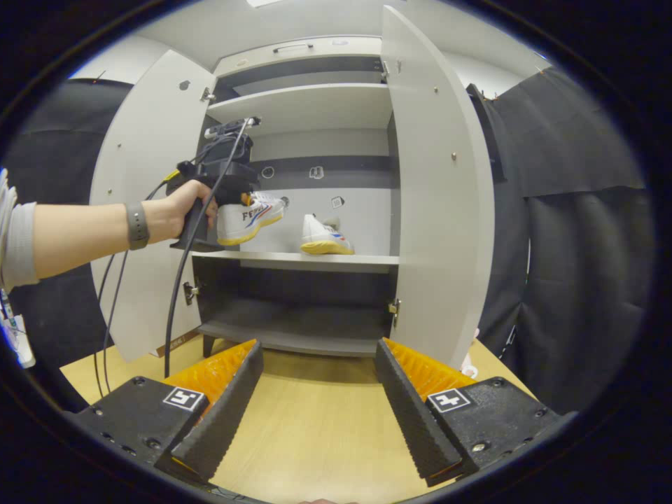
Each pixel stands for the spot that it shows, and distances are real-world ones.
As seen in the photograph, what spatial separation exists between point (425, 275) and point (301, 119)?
2.028ft

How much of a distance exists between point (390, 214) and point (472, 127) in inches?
21.30

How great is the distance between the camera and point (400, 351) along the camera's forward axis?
0.13 metres

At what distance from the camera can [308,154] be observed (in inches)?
26.18

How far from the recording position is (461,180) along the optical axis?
15.0cm

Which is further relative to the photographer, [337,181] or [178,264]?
[337,181]

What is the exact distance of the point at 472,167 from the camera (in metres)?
0.13

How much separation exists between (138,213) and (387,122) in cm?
68.7

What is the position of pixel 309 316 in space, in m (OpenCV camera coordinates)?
(-0.068, 0.192, 0.559)

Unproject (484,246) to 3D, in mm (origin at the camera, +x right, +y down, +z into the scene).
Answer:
(102, -5, 130)

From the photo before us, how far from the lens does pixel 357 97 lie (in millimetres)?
434

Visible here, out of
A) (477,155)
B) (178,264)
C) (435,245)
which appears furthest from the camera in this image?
(178,264)

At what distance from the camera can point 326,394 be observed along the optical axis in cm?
39.4

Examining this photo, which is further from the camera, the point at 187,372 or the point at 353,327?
the point at 353,327

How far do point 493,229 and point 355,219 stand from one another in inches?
21.86

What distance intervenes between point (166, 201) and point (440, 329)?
0.33 meters

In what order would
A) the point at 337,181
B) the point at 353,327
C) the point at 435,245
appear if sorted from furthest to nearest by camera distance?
the point at 337,181, the point at 353,327, the point at 435,245

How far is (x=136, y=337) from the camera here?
25.4 cm

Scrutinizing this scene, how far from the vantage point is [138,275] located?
0.28 m

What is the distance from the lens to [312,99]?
1.467ft

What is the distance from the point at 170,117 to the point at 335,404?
0.78 meters

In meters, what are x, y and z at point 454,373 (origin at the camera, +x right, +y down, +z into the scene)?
(0.064, 0.071, 0.089)

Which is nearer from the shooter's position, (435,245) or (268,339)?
(435,245)
